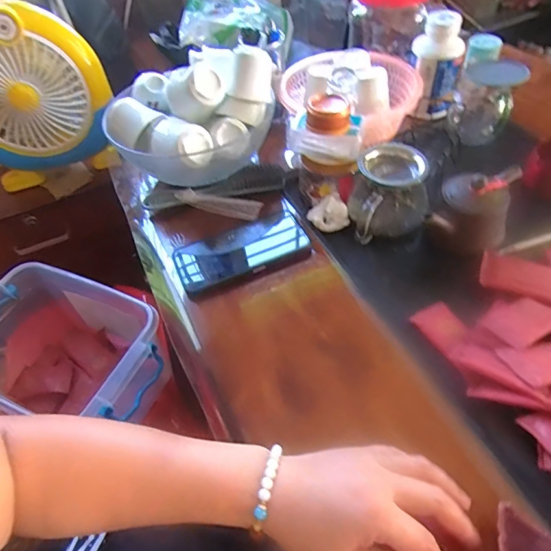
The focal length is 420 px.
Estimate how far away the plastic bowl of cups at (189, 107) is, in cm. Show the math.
Opposite edges: (104, 115), (274, 115)
Real span ≈ 23.3 cm
Span in pixels = 274 - 104 = 170 px
Depth = focal length × real span / span in pixels = 420 × 23.3 / 170 = 57.6 cm
